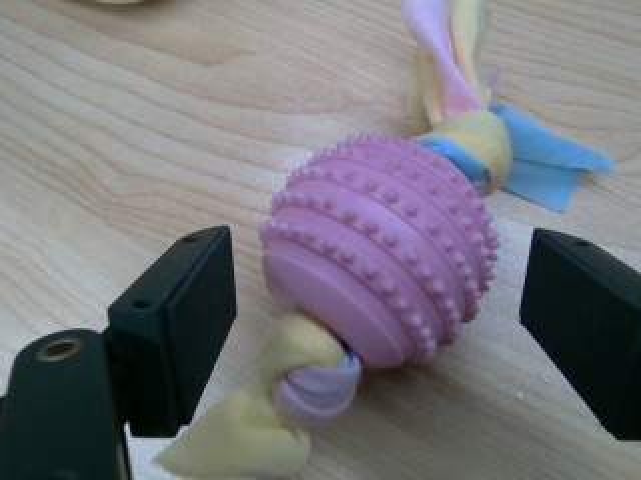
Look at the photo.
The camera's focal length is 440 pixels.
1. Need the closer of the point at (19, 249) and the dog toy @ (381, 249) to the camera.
The dog toy @ (381, 249).
